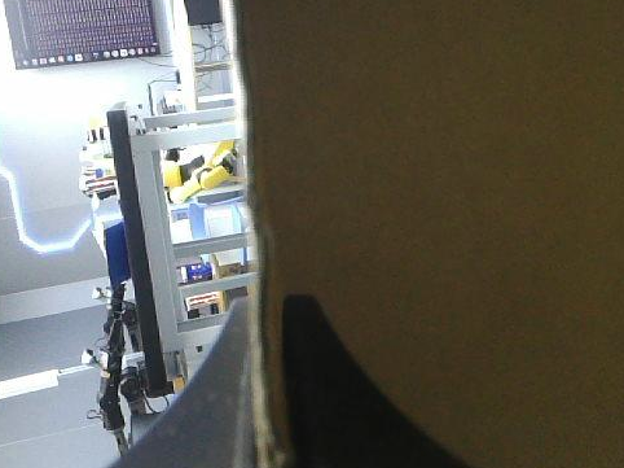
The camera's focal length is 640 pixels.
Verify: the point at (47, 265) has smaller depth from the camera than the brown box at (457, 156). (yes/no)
no

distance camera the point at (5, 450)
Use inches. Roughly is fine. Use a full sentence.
The point at (5, 450) appears at a camera distance of 137 inches.

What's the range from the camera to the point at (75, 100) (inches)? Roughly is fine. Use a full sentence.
The distance between the lens and the point at (75, 100) is 168 inches.

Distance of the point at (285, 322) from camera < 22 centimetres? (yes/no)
yes

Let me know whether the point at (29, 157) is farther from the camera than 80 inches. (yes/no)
yes

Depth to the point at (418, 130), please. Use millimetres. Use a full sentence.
The point at (418, 130) has a depth from the camera of 152 millimetres.

